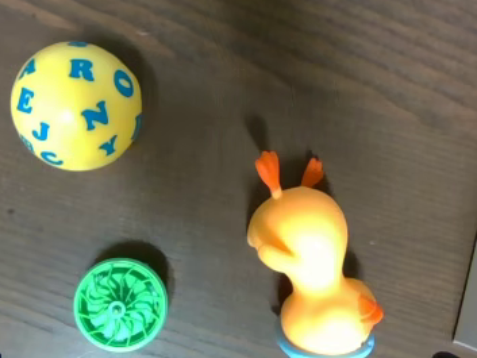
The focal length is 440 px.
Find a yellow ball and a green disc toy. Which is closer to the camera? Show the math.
Yellow ball: pixel (76, 91), depth ≈ 20.2 cm
Green disc toy: pixel (120, 295), depth ≈ 24.0 cm
Compare the depths: 20.2 < 24.0
Answer: yellow ball
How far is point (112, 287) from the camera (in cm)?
24.0
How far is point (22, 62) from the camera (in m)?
0.264
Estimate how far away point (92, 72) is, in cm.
20.5
